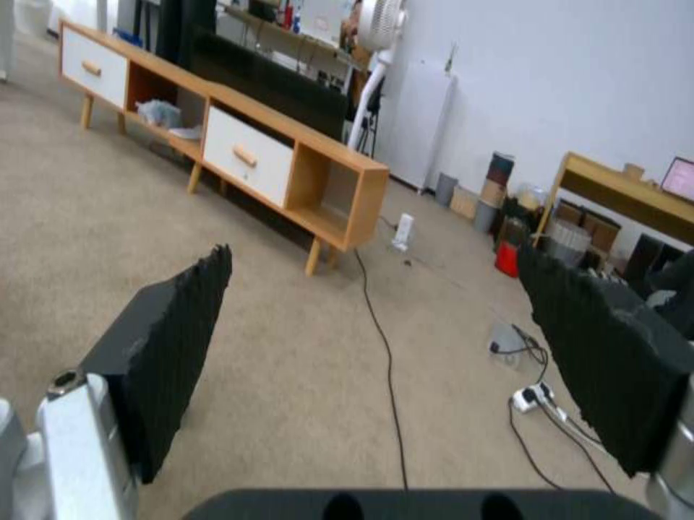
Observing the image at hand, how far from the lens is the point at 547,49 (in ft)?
11.70

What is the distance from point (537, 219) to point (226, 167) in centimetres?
264.9

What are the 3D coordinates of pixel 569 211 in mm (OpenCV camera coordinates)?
(2130, -373, 3373)

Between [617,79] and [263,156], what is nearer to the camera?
[263,156]

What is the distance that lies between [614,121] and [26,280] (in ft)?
14.57

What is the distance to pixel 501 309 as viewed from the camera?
6.194 ft

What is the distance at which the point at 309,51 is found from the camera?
281.6 centimetres

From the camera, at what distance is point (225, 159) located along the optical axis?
150.3 centimetres

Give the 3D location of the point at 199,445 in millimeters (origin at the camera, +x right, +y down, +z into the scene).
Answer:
(-288, 266, 678)

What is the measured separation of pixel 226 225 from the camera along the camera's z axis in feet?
4.95

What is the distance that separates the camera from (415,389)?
1.06m

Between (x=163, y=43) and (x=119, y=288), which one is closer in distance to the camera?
(x=119, y=288)

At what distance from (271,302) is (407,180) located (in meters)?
3.15

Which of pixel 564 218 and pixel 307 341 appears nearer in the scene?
pixel 307 341

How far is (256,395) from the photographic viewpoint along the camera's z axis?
0.83m

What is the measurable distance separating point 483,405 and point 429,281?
2.561ft

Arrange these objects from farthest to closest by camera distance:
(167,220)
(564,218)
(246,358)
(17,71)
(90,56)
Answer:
(564,218) → (17,71) → (90,56) → (167,220) → (246,358)

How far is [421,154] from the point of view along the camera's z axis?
3.97 m

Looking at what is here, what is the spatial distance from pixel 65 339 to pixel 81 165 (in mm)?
971

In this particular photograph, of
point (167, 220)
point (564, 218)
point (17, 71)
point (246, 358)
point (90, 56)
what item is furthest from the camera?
point (564, 218)

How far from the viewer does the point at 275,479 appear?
675 millimetres

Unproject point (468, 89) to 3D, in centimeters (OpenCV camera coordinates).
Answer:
(133.7, -144.8, 389.1)

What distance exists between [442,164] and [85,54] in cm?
340.3
